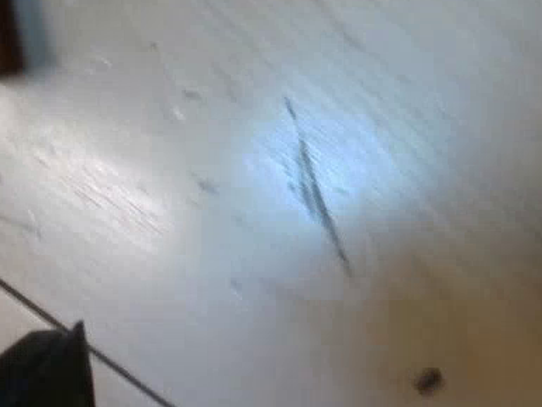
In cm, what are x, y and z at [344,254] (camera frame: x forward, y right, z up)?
(29.9, 2.5, -1.8)

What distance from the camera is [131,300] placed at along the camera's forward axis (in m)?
0.315

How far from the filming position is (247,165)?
30.3 centimetres

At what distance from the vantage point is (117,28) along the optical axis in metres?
0.310

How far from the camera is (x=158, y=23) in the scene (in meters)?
0.307

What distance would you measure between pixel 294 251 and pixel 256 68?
66mm

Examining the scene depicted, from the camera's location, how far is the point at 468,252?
290 millimetres

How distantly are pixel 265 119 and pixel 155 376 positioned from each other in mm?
101

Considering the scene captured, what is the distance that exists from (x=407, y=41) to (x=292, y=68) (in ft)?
0.134

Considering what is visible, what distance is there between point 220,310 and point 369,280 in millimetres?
54

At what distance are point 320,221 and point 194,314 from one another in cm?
5.6

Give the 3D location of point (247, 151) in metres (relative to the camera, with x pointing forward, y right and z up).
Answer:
(0.303, -0.008, 0.018)

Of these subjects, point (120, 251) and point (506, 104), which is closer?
point (506, 104)

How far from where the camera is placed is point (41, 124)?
1.043 feet

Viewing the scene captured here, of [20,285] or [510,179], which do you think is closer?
[510,179]

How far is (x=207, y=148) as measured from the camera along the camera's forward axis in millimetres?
306

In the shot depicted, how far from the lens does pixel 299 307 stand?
30.3 cm

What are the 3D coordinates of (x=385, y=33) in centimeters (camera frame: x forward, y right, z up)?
(29.1, 3.9, 5.8)

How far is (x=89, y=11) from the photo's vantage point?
0.311 meters

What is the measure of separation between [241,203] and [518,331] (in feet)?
0.345
